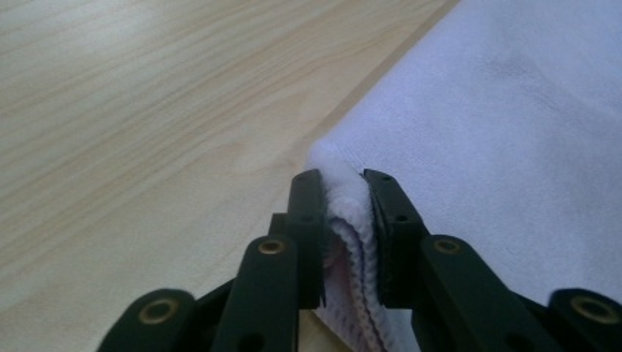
Q1. The spot at <481, 33> — depth? Reply in plain English.
A1. Roughly 7.4 inches.

Q2. which of the spot at <459, 203> and the spot at <31, 301> does the camera see from farther away
Reply in plain English.
A2. The spot at <459, 203>, I'd say.

Q3. Judging by depth only, is the spot at <156, 178> nearer to the viewer than the spot at <282, 253>?
A3. Nope.

Q4. What's the depth to the spot at <398, 285>? Reply in plain English.
A4. Depth: 3.1 inches.

Q5. Range to the spot at <118, 254>? Reply in plain English.
A5. I'd say 4.0 inches.

Q6. Using depth, how far is the spot at <481, 33> from the spot at <282, 253>? Reply in plain English.
A6. They're about 7.5 inches apart.

